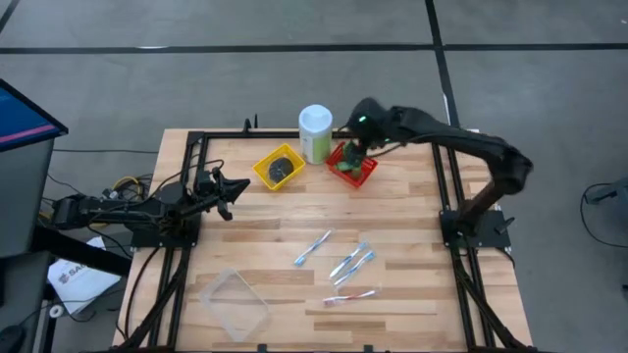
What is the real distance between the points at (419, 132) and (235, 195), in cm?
51.2
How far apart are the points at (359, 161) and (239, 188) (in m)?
0.341
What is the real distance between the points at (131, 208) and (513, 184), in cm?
93.0
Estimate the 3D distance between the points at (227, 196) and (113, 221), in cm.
32.7
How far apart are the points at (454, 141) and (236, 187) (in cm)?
56.3
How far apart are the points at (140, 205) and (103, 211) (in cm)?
8.5
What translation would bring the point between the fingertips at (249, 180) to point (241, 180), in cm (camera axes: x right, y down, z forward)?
-2.1, 0.0, -0.6
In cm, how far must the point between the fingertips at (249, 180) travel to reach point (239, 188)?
3.5
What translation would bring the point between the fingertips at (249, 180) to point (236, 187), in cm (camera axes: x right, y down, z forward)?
-3.1, 1.9, -2.1
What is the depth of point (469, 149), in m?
0.678
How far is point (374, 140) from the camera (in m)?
0.818
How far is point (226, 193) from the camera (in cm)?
84.1
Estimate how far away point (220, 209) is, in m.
0.796
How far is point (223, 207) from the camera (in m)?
0.797
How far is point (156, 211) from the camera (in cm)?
84.3
